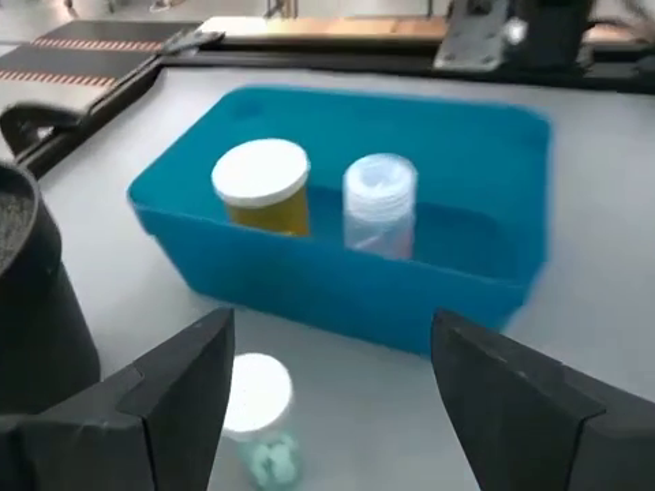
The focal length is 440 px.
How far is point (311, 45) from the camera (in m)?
0.458
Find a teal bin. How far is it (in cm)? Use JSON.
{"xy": [329, 278], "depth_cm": 18.7}
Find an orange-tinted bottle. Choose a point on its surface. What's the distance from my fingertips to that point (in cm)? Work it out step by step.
Where the fingertips would meet: at (334, 326), depth ≈ 11.0 cm
Orange-tinted bottle: at (261, 190), depth ≈ 20.0 cm
Ahead = object depth - fingertip depth = 20.0 - 11.0 = 9.0 cm
Right of the fingertips ≈ -2.4 cm
Down from the fingertips ≈ -4.6 cm
Distance = sqrt(ahead^2 + right^2 + down^2) = sqrt(9.0^2 + (-2.4)^2 + (-4.6)^2) = 10.4 cm
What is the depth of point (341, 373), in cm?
20.4
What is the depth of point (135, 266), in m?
0.270
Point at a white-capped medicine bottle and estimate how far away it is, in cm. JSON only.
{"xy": [259, 393], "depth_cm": 13.5}
